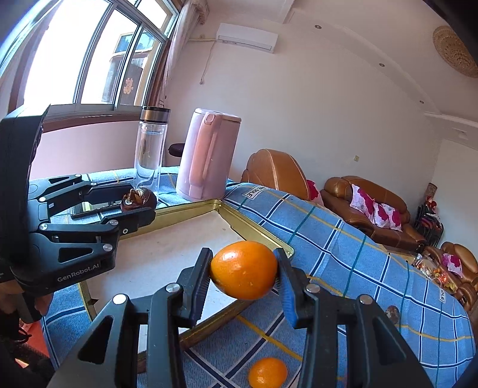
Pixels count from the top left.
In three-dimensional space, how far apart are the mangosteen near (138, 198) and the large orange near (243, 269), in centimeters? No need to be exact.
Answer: 13
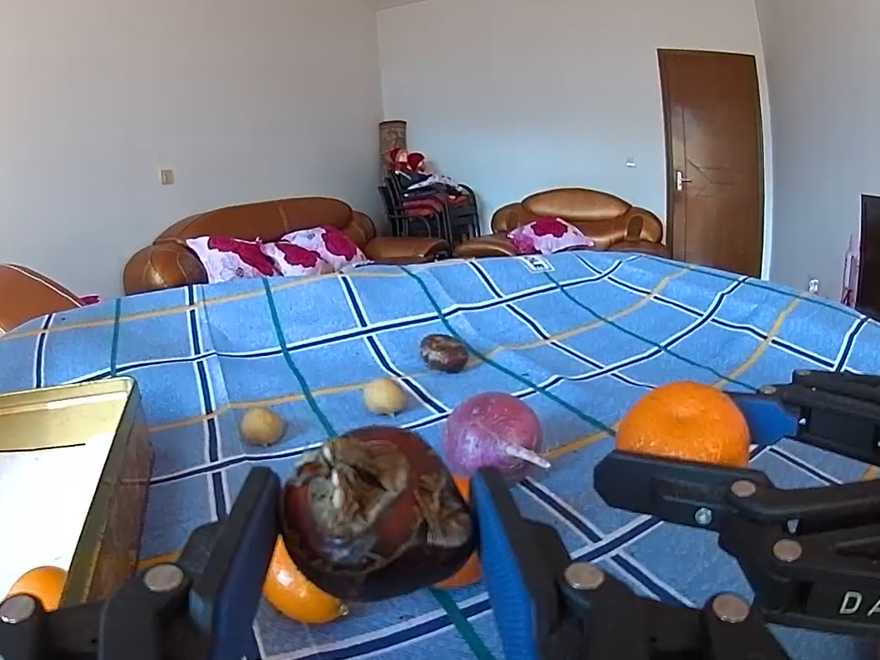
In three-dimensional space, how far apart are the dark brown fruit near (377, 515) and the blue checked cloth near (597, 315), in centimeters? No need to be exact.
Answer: 46
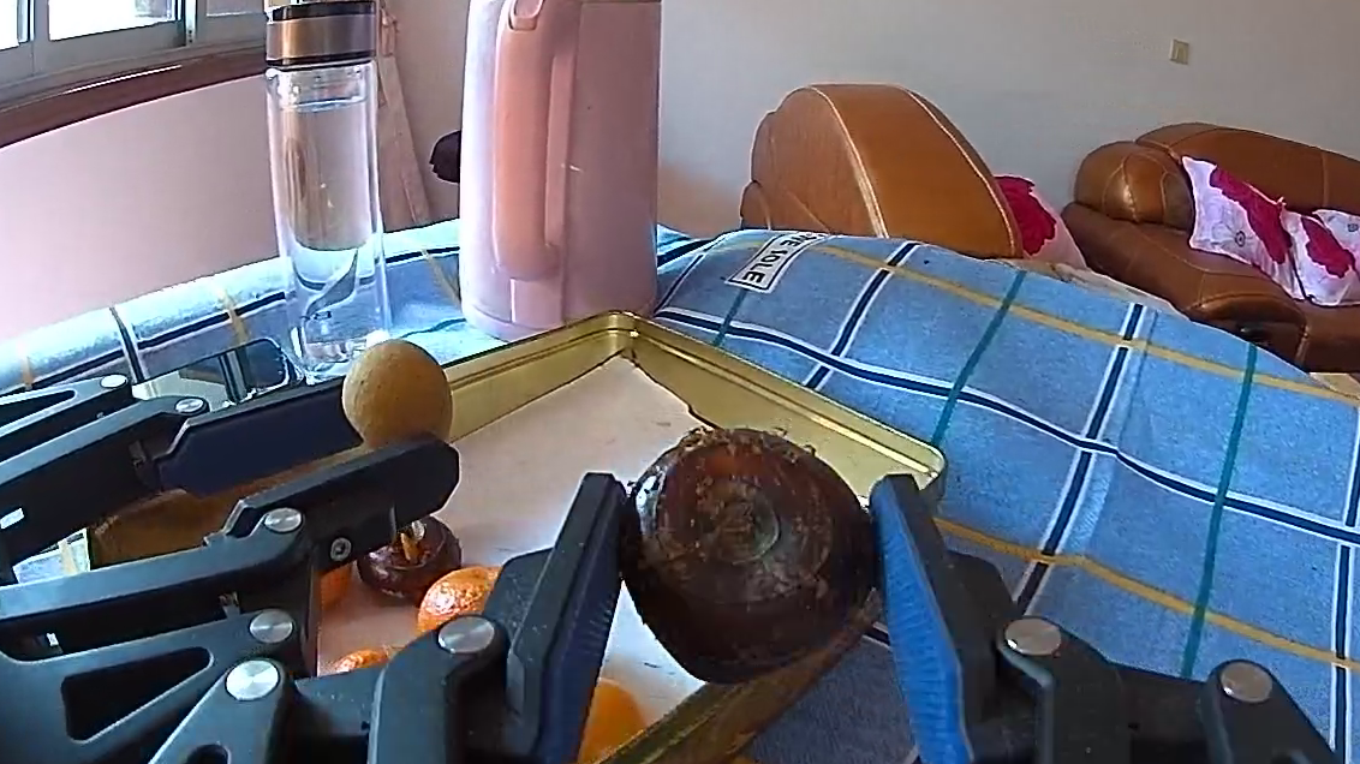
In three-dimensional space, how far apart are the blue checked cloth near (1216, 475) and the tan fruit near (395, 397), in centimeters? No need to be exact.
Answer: 36
